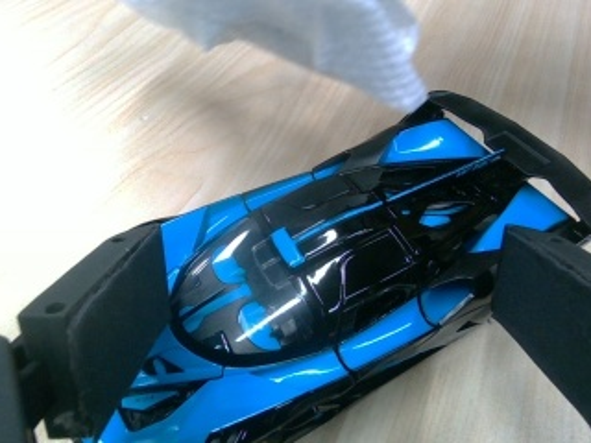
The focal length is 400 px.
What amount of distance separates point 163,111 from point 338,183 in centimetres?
11.0

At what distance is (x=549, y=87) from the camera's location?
0.661 ft

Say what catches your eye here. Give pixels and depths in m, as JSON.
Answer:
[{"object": "glossy blue-and-black toy race car", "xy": [335, 277], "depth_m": 0.095}]

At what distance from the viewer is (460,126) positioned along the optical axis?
13.5 cm

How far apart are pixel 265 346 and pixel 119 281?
39 millimetres

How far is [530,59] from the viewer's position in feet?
0.713

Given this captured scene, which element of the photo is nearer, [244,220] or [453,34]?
[244,220]

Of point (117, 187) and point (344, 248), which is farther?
point (117, 187)

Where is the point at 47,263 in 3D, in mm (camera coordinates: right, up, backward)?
(-84, -14, -133)

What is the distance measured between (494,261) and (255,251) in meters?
0.061

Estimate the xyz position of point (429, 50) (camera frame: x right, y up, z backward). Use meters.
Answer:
(0.074, 0.094, -0.220)

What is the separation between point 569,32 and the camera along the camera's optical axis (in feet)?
0.779

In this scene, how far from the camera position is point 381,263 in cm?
9.7

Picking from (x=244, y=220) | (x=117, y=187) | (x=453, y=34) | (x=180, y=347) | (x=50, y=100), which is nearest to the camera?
(x=180, y=347)

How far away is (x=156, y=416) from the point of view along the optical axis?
7.8cm

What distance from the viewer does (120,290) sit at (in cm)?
6.6

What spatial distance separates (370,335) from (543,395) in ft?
0.187

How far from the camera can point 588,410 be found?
2.64 inches
